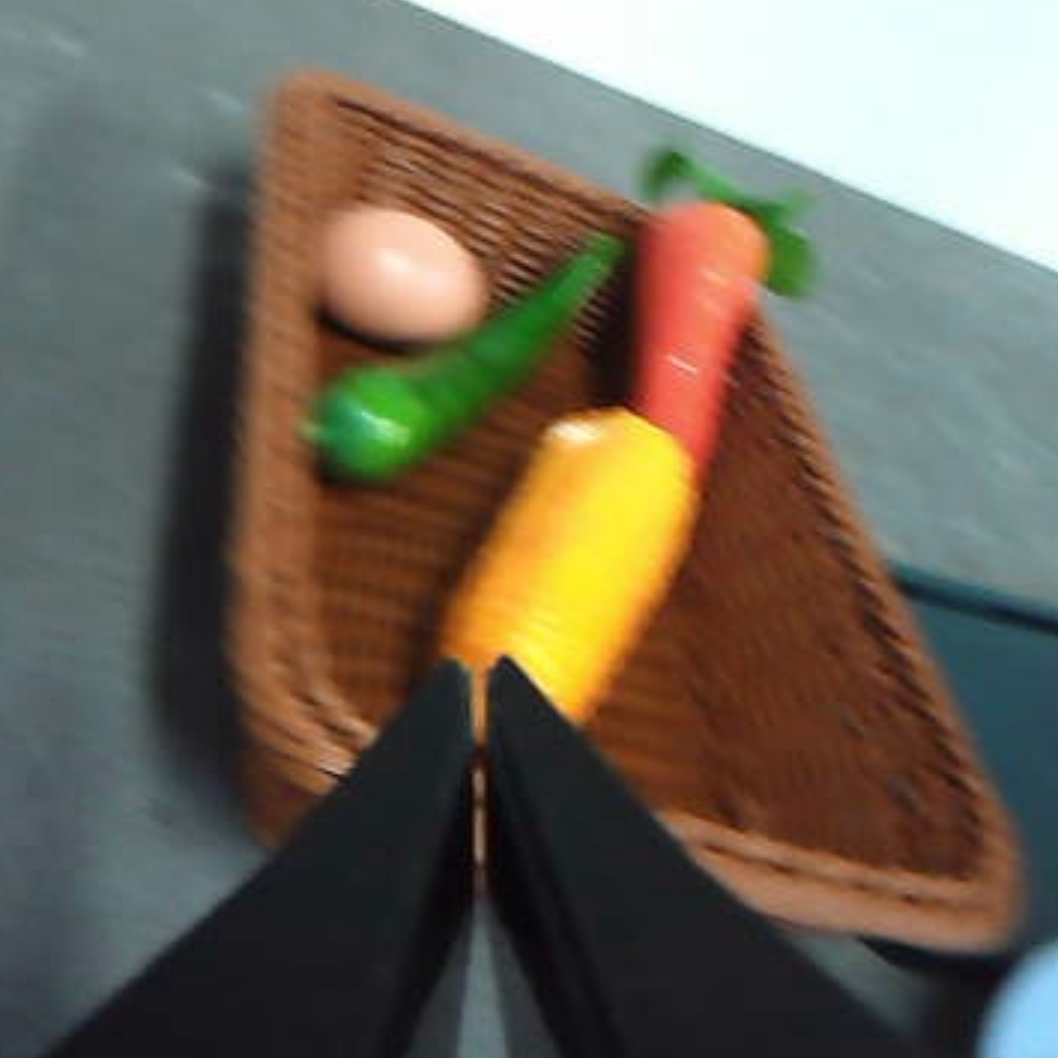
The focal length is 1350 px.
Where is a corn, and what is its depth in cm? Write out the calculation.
Pixel: (578, 563)
Edges: (500, 513), (656, 600)
Apparent size = √((656 - 500)² + (600 - 513)²) = 179 px
Actual size ≈ 4.7 cm
Depth = focal length × actual size / apparent size = 1350 × 4.7 / 179 = 35.4 cm
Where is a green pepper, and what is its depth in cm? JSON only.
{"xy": [443, 384], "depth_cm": 39.9}
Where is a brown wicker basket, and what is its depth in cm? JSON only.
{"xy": [847, 709], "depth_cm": 36.7}
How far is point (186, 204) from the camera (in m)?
0.490
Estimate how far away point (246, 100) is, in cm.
57.6
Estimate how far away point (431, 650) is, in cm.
36.1
